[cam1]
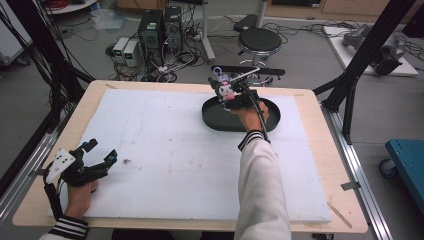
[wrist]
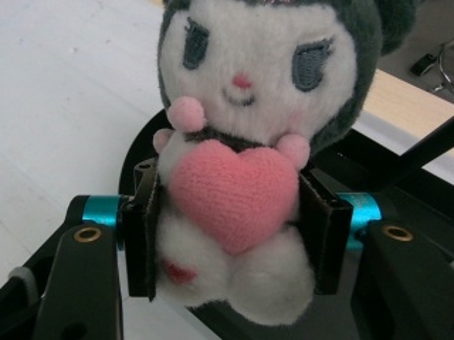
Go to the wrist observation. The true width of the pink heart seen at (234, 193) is 0.029 meters.
